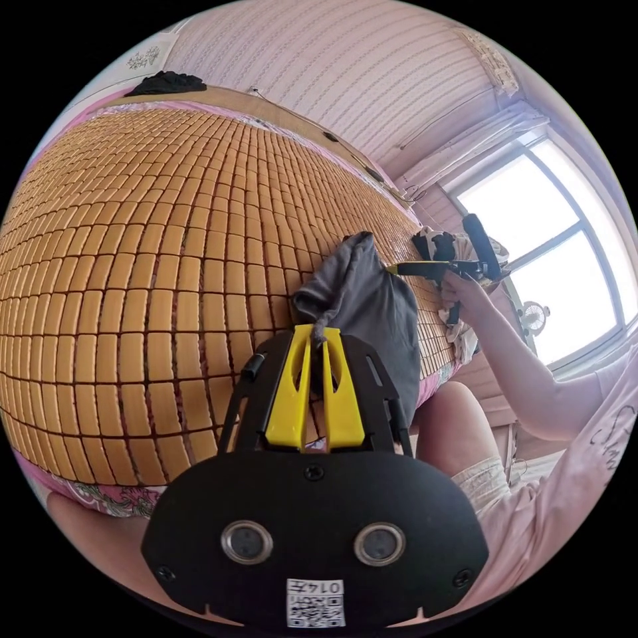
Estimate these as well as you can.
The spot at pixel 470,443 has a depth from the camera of 0.25 m.
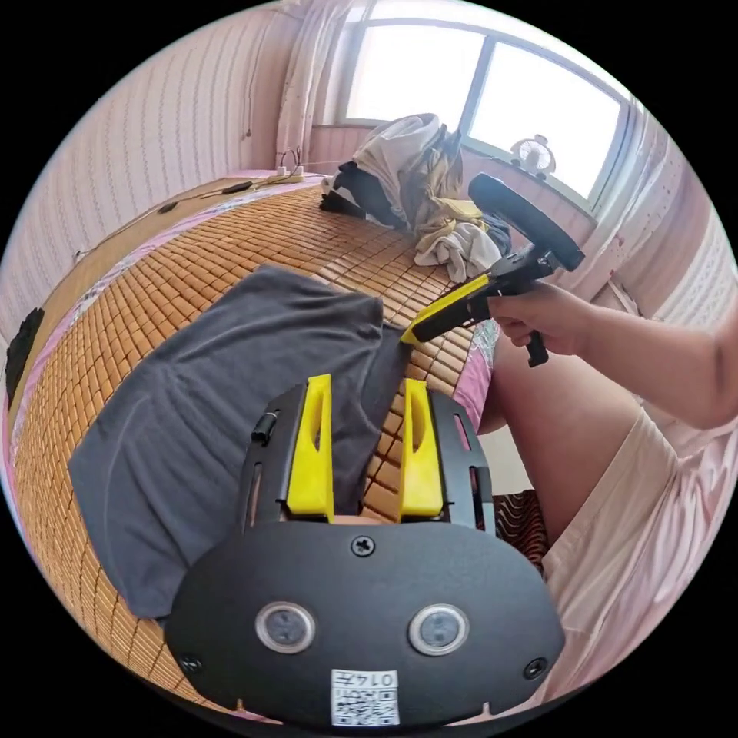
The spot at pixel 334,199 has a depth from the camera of 0.51 m.
